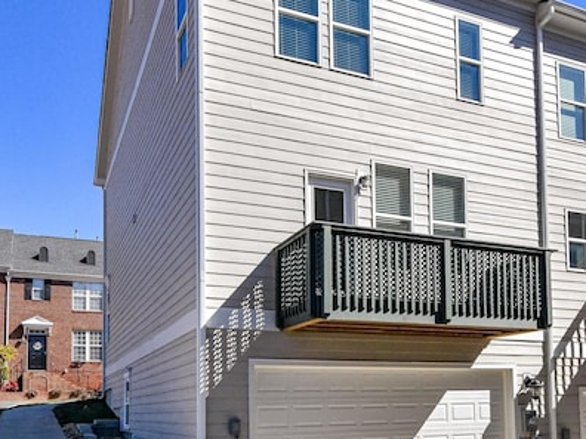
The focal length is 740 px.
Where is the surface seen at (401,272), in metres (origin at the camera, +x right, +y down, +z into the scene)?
(1.44, 0.71, 9.74)

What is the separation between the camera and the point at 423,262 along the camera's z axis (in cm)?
998

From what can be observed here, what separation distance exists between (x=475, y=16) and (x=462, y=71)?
0.99 m

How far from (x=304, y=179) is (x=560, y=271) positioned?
5.06 m

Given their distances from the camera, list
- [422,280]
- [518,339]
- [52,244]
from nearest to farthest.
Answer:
[422,280], [518,339], [52,244]

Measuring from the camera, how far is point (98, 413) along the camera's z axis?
1955 centimetres

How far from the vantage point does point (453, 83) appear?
12.4 meters

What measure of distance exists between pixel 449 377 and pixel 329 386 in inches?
83.8

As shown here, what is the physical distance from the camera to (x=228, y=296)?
9794mm

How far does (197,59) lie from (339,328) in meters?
4.20

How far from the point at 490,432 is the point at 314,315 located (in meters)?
4.46

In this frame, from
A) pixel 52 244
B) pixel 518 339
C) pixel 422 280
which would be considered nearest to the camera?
pixel 422 280

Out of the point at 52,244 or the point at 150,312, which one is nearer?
the point at 150,312

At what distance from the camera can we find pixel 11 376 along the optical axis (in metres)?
34.7

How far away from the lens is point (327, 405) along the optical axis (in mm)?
10408

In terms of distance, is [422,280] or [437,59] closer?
[422,280]

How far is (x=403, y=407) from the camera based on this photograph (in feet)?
35.9

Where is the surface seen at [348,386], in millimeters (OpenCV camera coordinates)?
(806, 2429, 10601)

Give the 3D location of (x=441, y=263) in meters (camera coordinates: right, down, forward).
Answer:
(2.03, 0.61, 10.07)

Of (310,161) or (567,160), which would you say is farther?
(567,160)

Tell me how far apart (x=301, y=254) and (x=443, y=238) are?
6.64ft

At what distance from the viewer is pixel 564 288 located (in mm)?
12633

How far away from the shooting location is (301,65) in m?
11.1
